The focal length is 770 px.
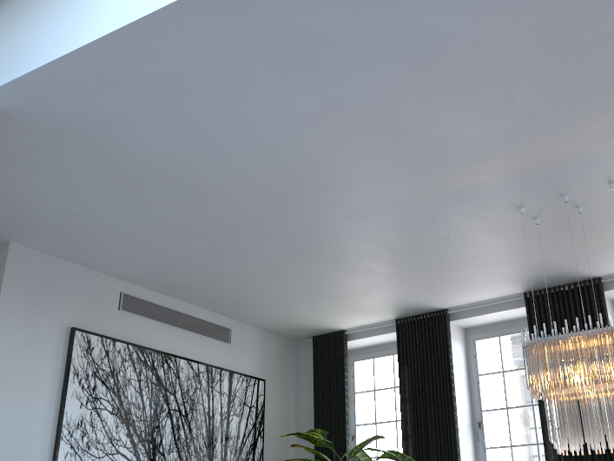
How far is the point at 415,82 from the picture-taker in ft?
12.8

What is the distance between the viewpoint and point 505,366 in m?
7.66

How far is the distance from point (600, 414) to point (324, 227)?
7.35 ft

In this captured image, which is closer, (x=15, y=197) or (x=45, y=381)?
(x=15, y=197)

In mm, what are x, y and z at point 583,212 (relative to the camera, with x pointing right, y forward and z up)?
(1964, 5481, 132)

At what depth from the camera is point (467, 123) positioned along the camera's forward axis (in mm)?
4310

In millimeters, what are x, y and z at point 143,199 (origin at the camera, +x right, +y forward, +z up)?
(-1123, 5292, 217)

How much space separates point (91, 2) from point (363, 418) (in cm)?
604

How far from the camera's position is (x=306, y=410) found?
8.67 meters

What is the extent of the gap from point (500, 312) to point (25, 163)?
4.66 meters

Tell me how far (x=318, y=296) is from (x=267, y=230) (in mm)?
1726

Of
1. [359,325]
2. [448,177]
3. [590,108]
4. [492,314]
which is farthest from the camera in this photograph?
[359,325]

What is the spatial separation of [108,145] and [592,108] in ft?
9.09

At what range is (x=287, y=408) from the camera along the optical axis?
28.3 feet

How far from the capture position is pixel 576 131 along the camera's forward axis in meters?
4.39

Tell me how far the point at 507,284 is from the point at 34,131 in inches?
173

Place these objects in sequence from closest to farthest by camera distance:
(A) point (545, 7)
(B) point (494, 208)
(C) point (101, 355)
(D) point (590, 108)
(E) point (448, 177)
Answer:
(A) point (545, 7)
(D) point (590, 108)
(E) point (448, 177)
(B) point (494, 208)
(C) point (101, 355)

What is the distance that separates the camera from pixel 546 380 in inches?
197

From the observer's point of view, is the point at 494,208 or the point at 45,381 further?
the point at 45,381

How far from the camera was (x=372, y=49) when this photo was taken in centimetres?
365

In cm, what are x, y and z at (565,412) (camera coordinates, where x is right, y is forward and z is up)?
(159, 485, -112)

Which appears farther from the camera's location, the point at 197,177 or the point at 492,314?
the point at 492,314

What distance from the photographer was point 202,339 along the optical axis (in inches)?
302
